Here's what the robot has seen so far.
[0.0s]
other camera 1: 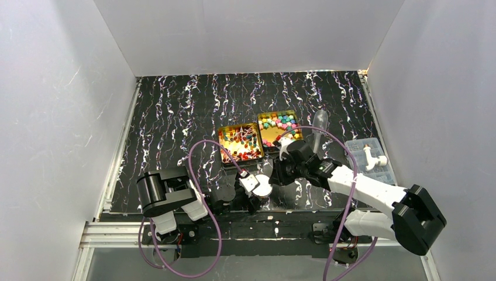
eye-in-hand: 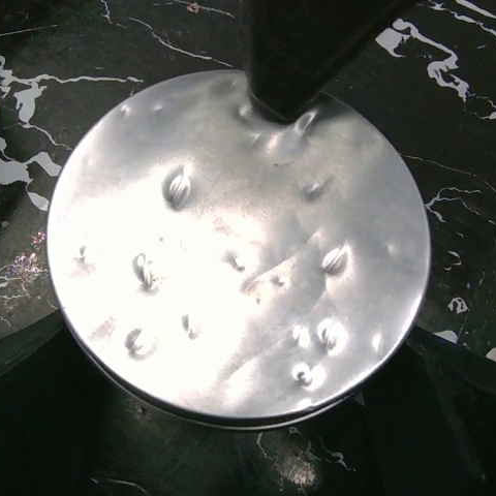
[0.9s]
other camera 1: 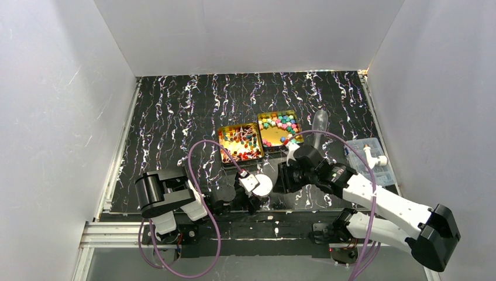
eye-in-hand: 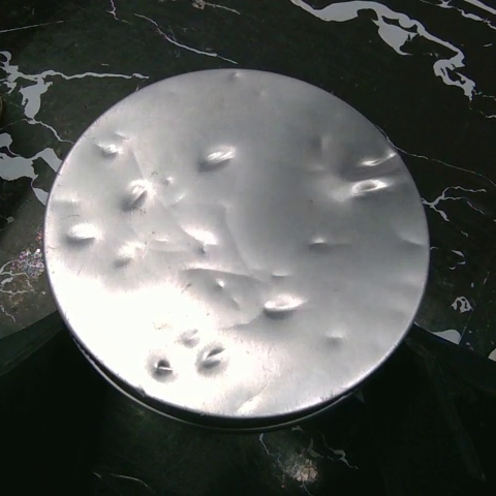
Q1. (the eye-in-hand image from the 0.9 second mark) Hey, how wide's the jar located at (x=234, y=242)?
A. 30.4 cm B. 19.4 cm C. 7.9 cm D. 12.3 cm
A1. C

